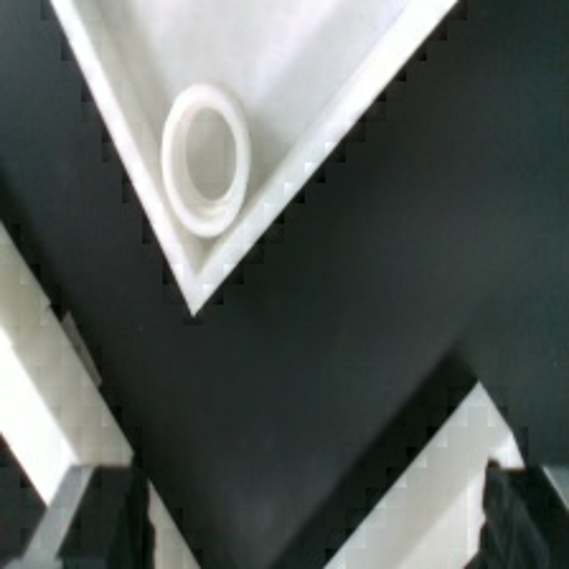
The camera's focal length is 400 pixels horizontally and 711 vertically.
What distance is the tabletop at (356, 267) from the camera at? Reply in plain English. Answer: Somewhere near 19.0 cm.
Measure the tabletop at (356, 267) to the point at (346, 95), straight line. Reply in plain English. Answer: Roughly 5.5 cm in a straight line.
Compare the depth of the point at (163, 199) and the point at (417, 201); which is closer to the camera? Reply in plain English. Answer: The point at (163, 199), by the look of it.
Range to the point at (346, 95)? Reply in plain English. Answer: It's roughly 15.0 cm from the lens.
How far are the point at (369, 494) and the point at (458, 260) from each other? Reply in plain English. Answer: Just about 8.1 cm.
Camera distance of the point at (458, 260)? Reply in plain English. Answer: Its depth is about 19.2 cm.
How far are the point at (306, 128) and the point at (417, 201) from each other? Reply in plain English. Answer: It's about 5.6 cm.
